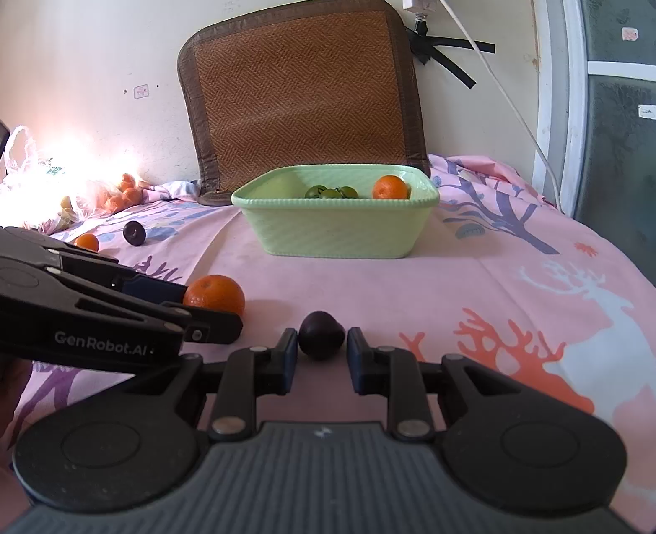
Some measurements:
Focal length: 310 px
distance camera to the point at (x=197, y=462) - 4.5 centimetres
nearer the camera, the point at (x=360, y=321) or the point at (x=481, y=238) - the point at (x=360, y=321)
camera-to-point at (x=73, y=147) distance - 47.1 centimetres
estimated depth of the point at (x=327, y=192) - 33.2 centimetres
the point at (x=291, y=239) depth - 24.9 centimetres
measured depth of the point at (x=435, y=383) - 8.5 centimetres
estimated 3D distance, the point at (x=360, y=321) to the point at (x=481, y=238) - 17.2 centimetres
